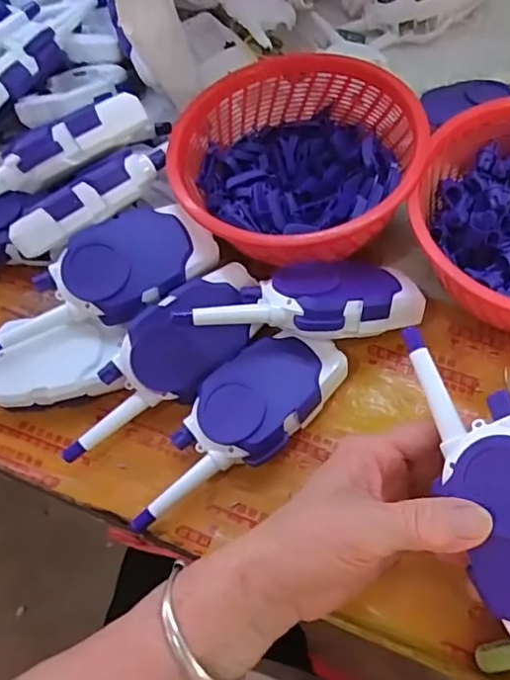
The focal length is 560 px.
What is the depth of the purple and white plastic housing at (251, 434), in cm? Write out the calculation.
Edge pixels: (130, 525), (335, 343)
Real size ≈ 18.0 cm
Apparent size = √((335 − 130)² + (525 − 343)²) = 274 px
Depth = focal length × real size ÷ apparent size = 560 × 18.0 ÷ 274 = 36.8 cm
